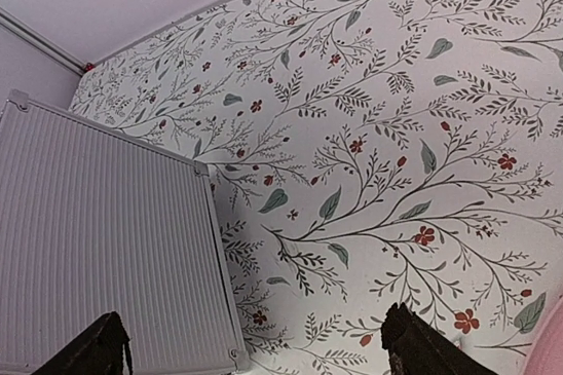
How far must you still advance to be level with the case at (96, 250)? approximately 11.0 cm
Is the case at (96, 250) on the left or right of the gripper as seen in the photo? left
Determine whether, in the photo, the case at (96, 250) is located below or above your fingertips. above
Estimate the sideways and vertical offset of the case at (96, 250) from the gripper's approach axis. 10.7 cm to the left, 6.6 cm down
